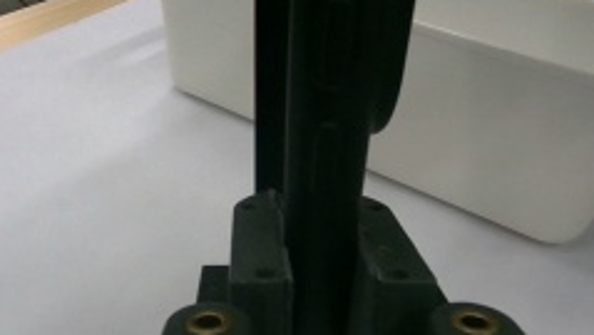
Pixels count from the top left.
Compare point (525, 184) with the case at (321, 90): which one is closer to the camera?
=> The case at (321, 90).
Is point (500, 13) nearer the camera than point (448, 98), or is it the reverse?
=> Point (448, 98).
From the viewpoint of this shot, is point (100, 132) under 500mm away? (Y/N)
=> Y.
